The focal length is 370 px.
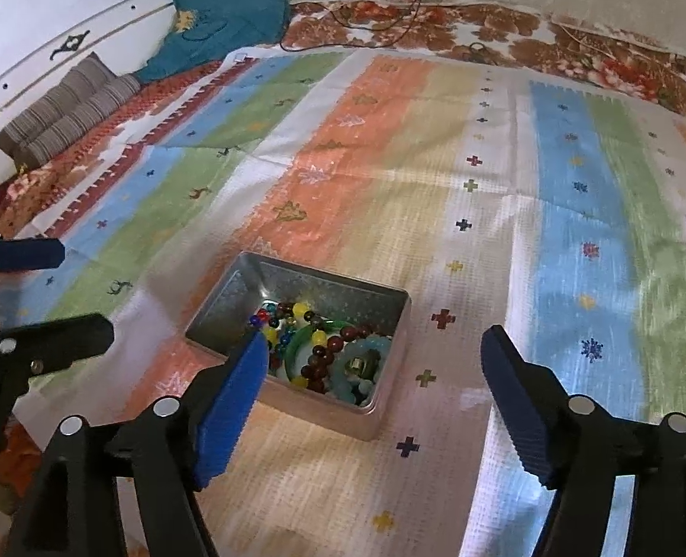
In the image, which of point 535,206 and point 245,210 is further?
point 245,210

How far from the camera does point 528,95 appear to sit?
523 millimetres

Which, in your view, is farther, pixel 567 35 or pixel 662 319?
pixel 567 35

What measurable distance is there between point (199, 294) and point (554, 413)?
327 millimetres

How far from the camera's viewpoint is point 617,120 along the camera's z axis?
0.467 m

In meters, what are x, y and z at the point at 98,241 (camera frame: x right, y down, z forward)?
(-0.332, -0.040, 0.410)

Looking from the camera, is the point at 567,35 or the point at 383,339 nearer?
the point at 383,339

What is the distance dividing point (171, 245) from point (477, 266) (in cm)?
33.1

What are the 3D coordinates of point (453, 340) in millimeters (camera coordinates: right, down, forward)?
(89, 52, 285)

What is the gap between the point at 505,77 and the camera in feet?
1.894

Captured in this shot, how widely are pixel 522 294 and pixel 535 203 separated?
0.123 m

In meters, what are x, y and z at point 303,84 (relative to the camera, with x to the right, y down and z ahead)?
(-0.080, -0.356, 0.606)

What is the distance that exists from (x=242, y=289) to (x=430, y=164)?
0.892 ft

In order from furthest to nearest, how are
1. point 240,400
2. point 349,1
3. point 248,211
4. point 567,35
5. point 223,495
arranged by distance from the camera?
point 349,1 > point 567,35 > point 248,211 > point 223,495 > point 240,400

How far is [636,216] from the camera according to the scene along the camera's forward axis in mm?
334

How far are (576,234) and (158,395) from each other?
43.5 cm

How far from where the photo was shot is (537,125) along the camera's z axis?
0.461 meters

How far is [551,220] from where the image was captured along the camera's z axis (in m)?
0.340

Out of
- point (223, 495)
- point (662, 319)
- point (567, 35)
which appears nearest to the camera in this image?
point (223, 495)

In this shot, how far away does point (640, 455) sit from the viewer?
5.6cm

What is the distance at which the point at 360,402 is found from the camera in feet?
0.841

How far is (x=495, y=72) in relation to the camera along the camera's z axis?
0.592 meters

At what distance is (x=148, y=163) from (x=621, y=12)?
1.165 metres
